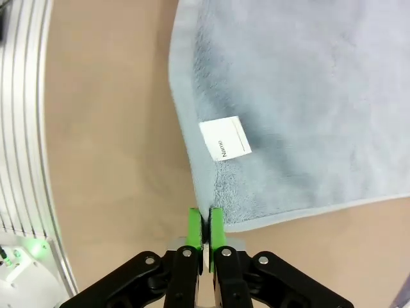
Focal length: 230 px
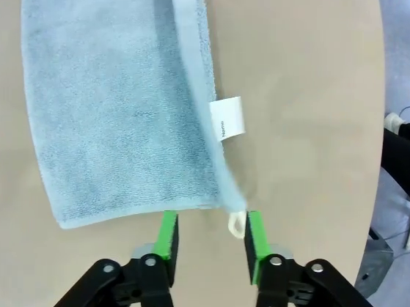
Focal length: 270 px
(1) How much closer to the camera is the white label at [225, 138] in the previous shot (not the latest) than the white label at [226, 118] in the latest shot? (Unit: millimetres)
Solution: 35
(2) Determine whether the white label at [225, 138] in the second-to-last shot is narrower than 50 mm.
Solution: Yes.
